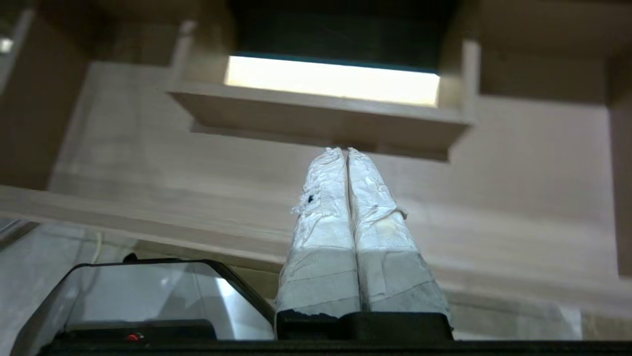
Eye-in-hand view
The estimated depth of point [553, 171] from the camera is 48.1 cm.
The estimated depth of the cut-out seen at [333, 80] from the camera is 57.3 cm.
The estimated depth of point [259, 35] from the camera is 61.2 cm.
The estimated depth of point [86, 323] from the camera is 49.1 cm.
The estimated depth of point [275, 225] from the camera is 49.4 cm.
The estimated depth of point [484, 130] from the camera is 50.3 cm.
